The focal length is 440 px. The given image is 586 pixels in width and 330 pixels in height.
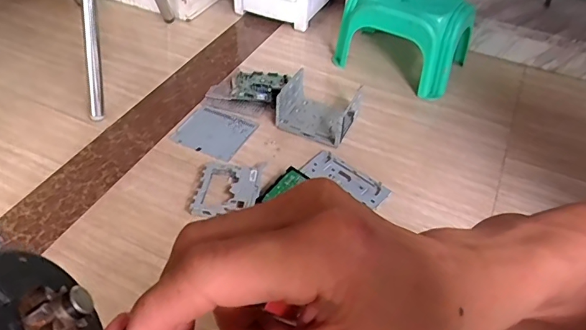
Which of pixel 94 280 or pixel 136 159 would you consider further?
pixel 136 159

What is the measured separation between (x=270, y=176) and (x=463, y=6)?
566mm

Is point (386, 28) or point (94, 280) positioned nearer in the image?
point (94, 280)

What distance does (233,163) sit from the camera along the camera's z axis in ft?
3.294

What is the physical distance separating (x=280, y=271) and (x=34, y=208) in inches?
38.23

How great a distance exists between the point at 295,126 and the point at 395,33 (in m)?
0.350

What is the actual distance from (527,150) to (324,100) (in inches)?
19.79

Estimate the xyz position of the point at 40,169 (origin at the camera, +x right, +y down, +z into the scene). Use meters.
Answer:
(-0.576, 0.011, 1.013)

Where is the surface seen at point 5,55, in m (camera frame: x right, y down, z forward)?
(-0.829, -0.314, 1.281)

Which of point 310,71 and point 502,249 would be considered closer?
point 502,249

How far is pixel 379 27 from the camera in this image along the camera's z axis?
1.169 metres

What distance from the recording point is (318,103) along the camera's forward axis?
115.5cm

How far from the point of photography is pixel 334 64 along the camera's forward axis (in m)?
1.269

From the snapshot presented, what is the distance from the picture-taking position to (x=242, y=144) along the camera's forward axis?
107.8cm

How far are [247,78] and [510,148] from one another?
0.679 m

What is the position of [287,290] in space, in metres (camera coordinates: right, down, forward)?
(-0.002, 0.039, 0.140)

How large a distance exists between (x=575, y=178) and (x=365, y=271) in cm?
104.8

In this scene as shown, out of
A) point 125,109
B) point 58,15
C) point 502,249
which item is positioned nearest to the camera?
point 502,249

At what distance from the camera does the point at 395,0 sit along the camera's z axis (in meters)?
1.084

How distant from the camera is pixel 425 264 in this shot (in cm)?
17.6

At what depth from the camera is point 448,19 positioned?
0.983 metres

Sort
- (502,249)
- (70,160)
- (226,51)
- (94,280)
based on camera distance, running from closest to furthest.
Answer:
(502,249)
(94,280)
(70,160)
(226,51)

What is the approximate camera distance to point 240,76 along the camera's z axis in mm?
1201
